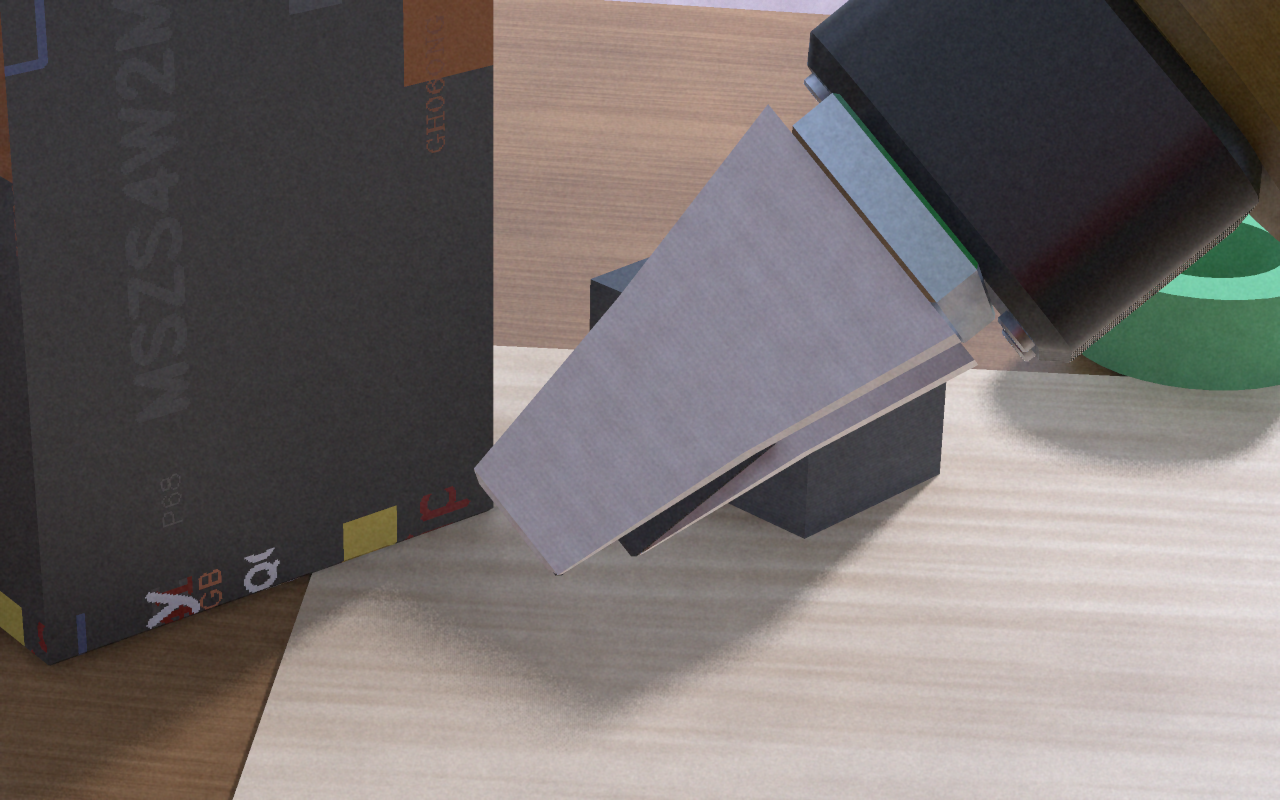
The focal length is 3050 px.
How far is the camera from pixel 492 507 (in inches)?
21.02

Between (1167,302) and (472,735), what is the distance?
0.183 meters

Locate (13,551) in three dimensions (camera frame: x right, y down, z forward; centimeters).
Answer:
(-9.9, 2.4, 48.1)

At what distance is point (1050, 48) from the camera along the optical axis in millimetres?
318

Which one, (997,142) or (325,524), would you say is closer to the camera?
(997,142)

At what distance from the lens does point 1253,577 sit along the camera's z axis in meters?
0.519

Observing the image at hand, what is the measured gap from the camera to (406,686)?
481mm

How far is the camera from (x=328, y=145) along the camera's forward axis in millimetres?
483

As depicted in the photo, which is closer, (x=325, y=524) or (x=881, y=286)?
(x=881, y=286)

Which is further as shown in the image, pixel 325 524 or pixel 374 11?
pixel 325 524

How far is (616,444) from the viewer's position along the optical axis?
1.030 feet

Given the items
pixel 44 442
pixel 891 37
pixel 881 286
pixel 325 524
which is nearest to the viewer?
pixel 881 286

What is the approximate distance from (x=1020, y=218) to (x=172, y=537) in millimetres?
210

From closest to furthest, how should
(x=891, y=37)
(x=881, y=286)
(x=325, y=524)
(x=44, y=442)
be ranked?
(x=881, y=286) → (x=891, y=37) → (x=44, y=442) → (x=325, y=524)

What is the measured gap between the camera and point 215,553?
0.497 meters

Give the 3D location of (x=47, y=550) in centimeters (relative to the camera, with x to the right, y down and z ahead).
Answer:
(-9.2, 2.3, 47.5)

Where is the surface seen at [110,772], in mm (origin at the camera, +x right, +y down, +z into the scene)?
(-80, 56, 458)

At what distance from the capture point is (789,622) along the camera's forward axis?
50.1 centimetres

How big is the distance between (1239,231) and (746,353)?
0.329 m

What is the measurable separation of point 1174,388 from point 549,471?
291mm

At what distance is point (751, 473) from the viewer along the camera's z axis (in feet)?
1.260

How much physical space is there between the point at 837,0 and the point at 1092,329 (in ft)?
9.612
